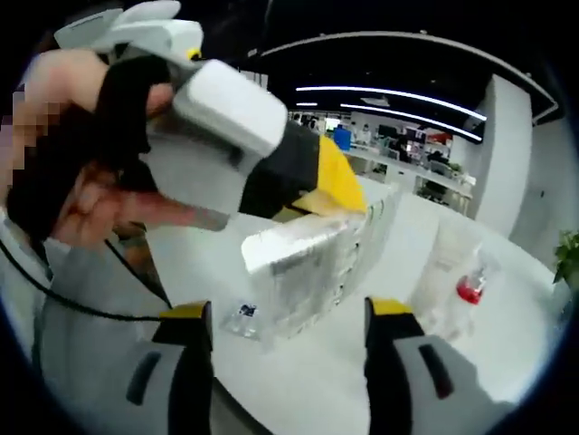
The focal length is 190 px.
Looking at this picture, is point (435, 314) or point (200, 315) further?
point (435, 314)

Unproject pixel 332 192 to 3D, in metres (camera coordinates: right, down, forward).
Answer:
(0.017, -0.009, 0.072)

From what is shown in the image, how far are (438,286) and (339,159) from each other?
0.627 ft

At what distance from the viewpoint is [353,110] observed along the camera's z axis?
4733mm

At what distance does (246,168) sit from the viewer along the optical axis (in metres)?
0.055

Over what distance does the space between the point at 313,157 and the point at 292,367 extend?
23.1cm

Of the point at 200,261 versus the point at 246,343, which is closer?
the point at 246,343

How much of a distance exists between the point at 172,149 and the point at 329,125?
5.914 metres

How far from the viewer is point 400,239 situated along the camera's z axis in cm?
46.5

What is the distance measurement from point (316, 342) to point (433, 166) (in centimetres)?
385.5

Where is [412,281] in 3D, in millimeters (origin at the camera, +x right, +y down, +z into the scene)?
(261, 135, 315)

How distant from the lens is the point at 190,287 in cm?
27.3

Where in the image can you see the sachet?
[312,258]

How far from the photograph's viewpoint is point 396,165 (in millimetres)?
2126

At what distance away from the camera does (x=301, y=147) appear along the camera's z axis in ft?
0.204

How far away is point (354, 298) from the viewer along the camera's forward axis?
28.1 centimetres

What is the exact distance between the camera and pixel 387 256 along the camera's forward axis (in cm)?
39.3

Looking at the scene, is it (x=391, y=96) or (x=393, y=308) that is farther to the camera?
(x=391, y=96)
